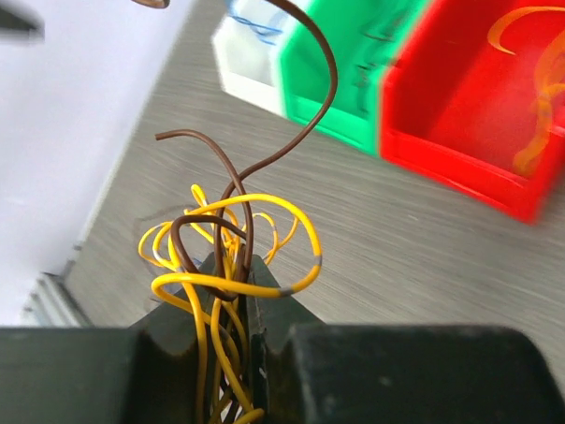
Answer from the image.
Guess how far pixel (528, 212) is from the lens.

25.8 centimeters.

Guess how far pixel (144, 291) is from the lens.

52.0 centimeters.

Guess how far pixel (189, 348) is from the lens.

6.4 centimeters.

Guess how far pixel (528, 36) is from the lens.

32.4 centimeters.

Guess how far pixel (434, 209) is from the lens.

32.9 centimeters.

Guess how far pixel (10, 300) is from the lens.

69.8 centimeters.

